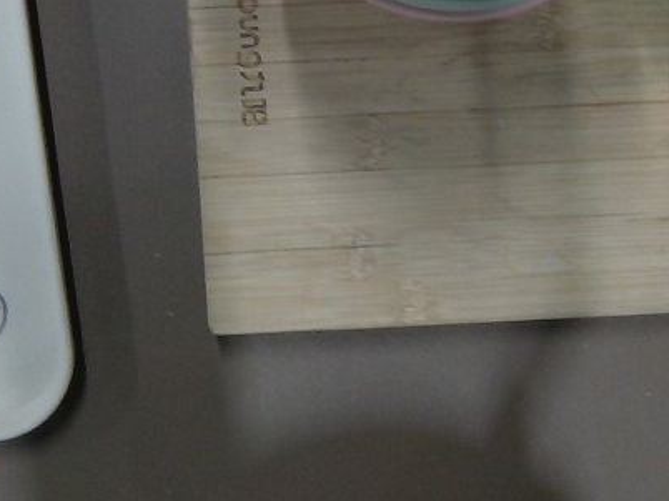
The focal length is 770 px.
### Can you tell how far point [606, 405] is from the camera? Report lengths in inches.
13.1 in

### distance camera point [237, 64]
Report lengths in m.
0.305 m

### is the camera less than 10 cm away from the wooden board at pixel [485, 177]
no

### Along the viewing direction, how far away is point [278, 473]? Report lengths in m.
0.339 m

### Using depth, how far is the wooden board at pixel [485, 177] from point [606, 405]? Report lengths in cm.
11.4 cm

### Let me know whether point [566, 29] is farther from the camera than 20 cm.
yes

